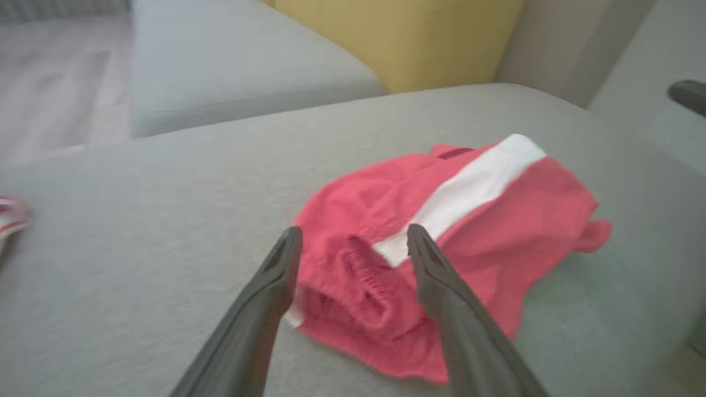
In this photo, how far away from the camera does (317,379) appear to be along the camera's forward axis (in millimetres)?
167

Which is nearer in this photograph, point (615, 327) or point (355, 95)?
point (615, 327)

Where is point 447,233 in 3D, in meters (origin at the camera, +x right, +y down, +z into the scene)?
(0.065, 0.016, 0.184)

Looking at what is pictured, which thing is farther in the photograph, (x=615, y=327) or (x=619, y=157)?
(x=619, y=157)

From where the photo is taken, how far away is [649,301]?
0.794 feet

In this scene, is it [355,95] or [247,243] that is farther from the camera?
[355,95]

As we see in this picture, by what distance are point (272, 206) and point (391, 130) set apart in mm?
209

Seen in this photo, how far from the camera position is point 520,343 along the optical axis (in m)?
0.199

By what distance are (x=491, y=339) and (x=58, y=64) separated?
2404mm

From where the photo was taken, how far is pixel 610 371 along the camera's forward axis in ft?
0.653

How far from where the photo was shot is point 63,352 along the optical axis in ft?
0.518

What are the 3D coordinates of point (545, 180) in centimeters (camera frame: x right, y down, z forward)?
(15.8, -2.5, 21.8)

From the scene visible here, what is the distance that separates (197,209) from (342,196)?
0.137 m

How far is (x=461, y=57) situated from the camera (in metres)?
0.648

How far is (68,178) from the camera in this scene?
270mm

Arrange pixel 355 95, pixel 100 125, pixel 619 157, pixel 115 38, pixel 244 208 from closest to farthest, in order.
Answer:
pixel 244 208 → pixel 619 157 → pixel 355 95 → pixel 100 125 → pixel 115 38

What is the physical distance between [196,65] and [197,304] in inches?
22.78

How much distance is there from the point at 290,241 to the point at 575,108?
0.707 metres

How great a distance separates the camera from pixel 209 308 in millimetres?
186

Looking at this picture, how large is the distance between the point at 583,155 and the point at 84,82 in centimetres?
203.4

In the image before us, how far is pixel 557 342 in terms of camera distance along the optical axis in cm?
20.4

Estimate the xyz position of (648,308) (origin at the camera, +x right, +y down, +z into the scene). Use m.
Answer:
(0.278, 0.092, 0.237)

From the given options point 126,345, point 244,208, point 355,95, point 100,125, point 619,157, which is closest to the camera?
point 126,345
